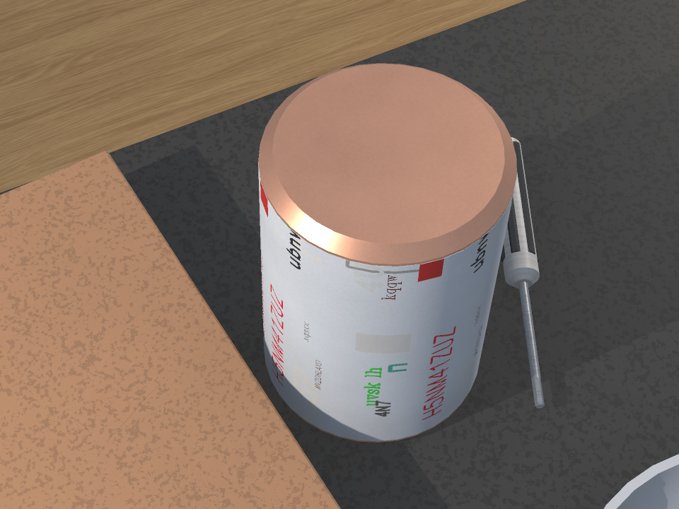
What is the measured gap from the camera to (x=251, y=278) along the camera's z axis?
1.700 ft

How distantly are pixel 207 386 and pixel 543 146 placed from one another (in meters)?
0.177

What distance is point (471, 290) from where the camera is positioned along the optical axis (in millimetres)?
422

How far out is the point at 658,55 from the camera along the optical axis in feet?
1.926

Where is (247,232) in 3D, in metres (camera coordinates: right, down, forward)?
(-0.033, -0.008, 0.530)

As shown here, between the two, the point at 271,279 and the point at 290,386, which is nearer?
the point at 271,279

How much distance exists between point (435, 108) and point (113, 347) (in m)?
0.131

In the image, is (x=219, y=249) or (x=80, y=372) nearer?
(x=80, y=372)

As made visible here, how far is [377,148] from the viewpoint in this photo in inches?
16.22

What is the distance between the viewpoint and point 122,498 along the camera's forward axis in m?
0.434

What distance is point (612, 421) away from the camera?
488 mm

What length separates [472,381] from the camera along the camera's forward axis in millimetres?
483

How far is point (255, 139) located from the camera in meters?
0.556

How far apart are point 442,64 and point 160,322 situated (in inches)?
7.00

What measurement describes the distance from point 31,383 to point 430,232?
0.471 ft

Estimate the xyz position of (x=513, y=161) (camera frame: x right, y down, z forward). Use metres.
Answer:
(0.050, -0.027, 0.415)

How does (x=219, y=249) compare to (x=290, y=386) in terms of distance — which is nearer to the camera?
(x=290, y=386)
